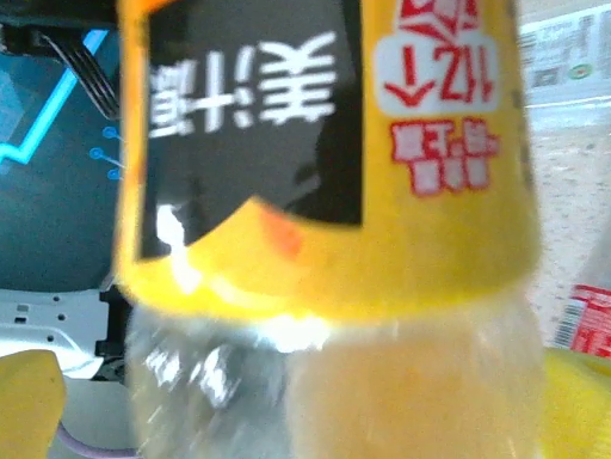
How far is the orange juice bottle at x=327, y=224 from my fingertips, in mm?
Approx. 57mm
